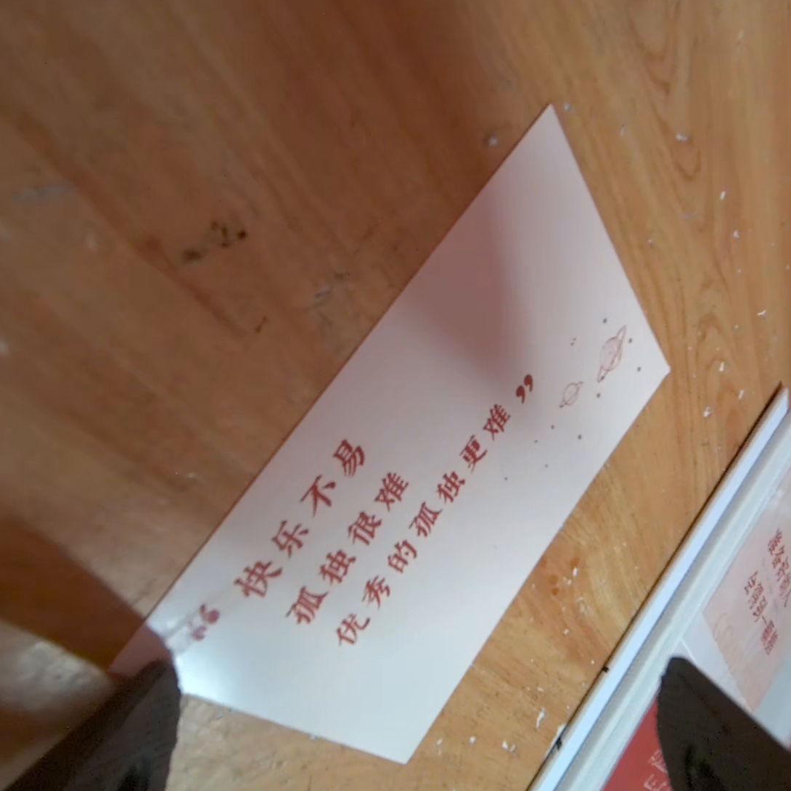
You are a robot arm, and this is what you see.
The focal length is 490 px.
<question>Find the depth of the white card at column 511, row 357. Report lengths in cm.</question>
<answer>~12 cm</answer>
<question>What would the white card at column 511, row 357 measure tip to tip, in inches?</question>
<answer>~6 in</answer>
